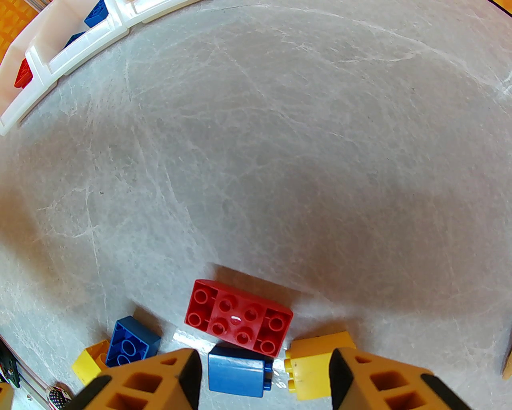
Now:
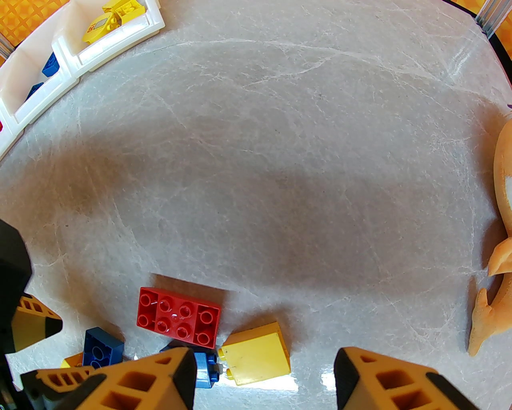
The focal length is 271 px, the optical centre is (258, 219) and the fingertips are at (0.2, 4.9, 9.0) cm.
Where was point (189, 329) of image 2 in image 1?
[251, 334]
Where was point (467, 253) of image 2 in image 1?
out of view
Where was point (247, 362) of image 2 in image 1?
[315, 377]
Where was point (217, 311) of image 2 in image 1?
[290, 317]
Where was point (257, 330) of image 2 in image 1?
[324, 338]
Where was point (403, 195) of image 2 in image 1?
[481, 212]
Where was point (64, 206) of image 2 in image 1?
[100, 170]
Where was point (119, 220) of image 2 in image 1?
[171, 193]
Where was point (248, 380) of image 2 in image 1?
[311, 395]
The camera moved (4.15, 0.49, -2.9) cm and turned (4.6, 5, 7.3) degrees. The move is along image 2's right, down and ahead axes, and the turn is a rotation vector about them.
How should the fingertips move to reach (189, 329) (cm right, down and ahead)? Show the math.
Match in image 1: (251, 334)
Lens distortion: too large to triangulate
Depth by eye ≈ 17.4 cm
Right of the camera ≈ -4.9 cm
Down from the camera ≈ 7.7 cm
Offset = (right, down, depth) − fingertips = (-4.9, 7.7, 17.4) − (0.2, 4.9, 9.0) = (-5.1, 2.8, 8.4) cm
Between the fingers? no
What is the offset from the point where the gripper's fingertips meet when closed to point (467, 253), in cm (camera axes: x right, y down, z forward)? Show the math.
Match in image 1: out of view, so can't triangulate
Depth by eye ≈ 18.7 cm
Right of the camera ≈ 19.3 cm
Down from the camera ≈ 3.1 cm
Offset = (right, down, depth) − fingertips = (19.3, 3.1, 18.7) − (0.2, 4.9, 9.0) = (19.1, -1.8, 9.7) cm
Between the fingers? no
